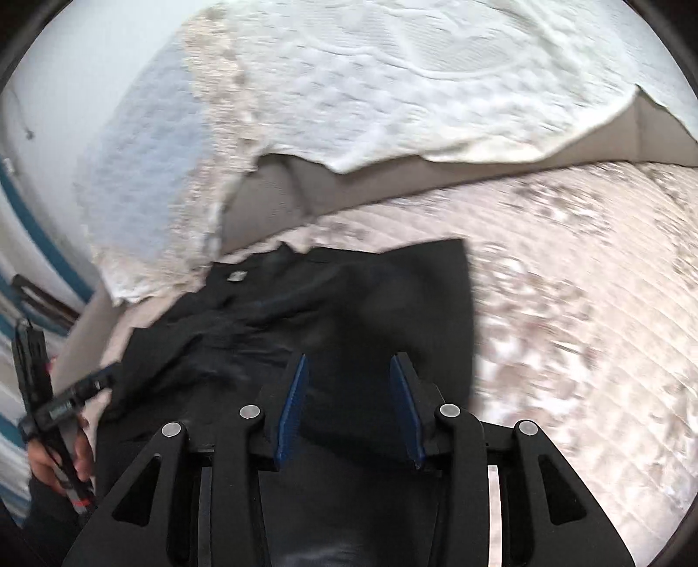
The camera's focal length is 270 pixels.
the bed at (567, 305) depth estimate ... 181 mm
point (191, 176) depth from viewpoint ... 388 mm
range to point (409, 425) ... 80 mm
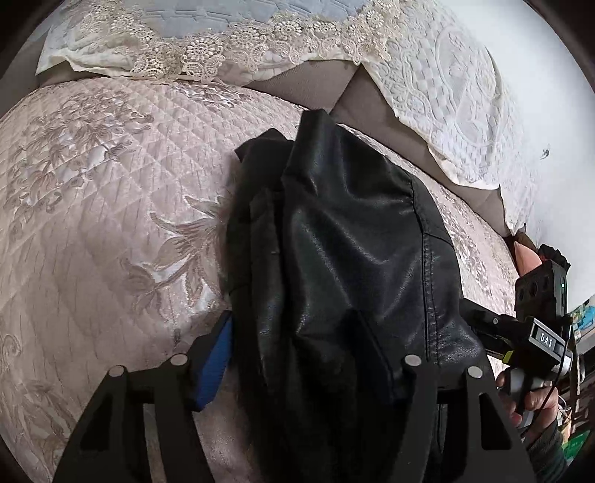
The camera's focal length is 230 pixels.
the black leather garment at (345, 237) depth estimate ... 115 mm
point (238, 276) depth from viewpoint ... 123 mm
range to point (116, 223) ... 109 mm
